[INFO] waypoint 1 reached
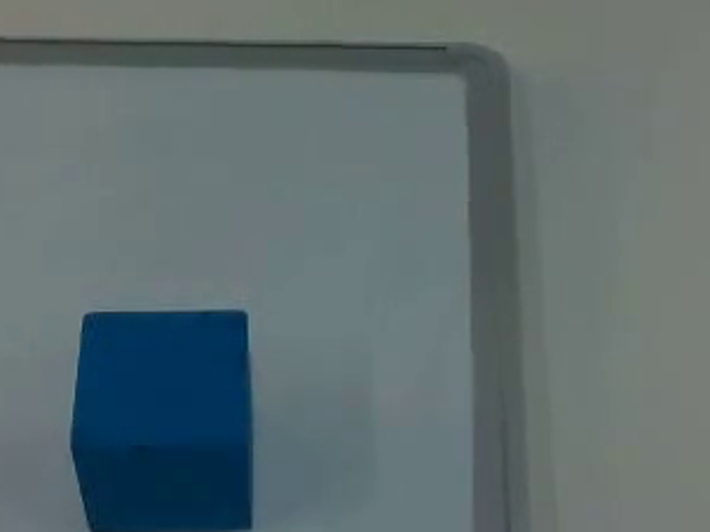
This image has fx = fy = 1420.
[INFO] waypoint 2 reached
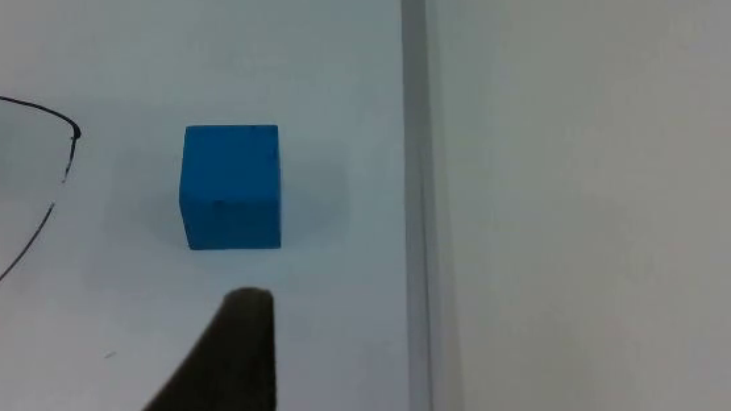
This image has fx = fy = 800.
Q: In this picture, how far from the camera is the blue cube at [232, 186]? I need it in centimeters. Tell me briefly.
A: Approximately 39.3 cm.
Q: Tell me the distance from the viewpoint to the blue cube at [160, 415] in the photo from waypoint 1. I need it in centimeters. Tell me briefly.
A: Estimated at 39.5 cm.
